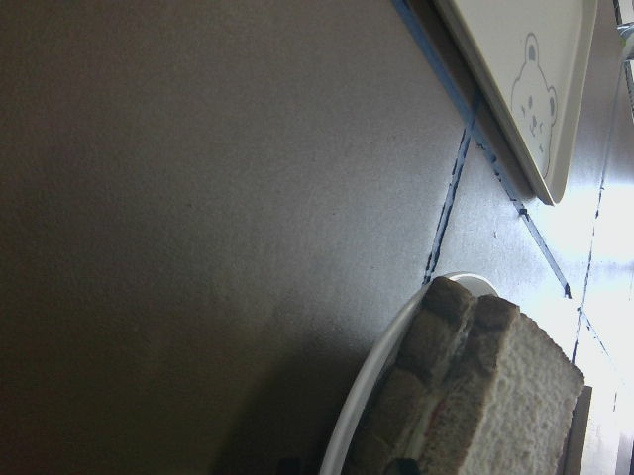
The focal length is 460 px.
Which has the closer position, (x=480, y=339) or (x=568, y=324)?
(x=480, y=339)

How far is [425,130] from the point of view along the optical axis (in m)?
0.248

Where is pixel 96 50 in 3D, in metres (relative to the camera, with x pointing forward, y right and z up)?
(0.118, -0.057, 0.049)

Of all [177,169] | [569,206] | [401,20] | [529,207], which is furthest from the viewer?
[569,206]

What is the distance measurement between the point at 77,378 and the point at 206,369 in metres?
0.040

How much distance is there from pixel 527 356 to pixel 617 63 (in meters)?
0.644

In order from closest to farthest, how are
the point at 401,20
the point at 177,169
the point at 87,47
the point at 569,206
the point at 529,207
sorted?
1. the point at 87,47
2. the point at 177,169
3. the point at 401,20
4. the point at 529,207
5. the point at 569,206

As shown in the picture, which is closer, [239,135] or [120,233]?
[120,233]

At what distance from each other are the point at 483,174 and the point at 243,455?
0.237 meters

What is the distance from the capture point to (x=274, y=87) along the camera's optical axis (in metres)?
0.165

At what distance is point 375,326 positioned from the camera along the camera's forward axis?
0.222m

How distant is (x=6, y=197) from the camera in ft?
0.345

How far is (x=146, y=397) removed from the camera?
0.439ft

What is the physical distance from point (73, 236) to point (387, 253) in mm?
146

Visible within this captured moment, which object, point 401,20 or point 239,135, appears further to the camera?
point 401,20

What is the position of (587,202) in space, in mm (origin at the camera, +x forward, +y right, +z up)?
(553, 325, 46)

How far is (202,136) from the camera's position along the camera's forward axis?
0.143m

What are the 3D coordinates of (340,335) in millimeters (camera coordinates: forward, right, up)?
(201, 10, -42)

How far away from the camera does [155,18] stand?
5.10 inches

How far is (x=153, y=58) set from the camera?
130 millimetres

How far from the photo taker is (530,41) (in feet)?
1.184

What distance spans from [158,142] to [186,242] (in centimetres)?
3.1
